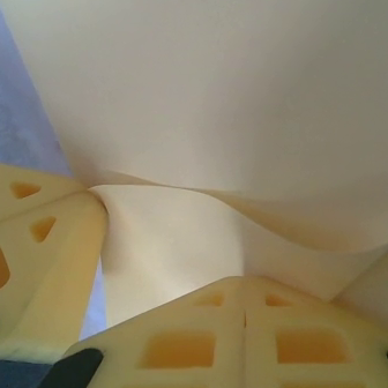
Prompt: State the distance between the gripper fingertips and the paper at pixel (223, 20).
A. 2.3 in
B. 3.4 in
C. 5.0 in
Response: A

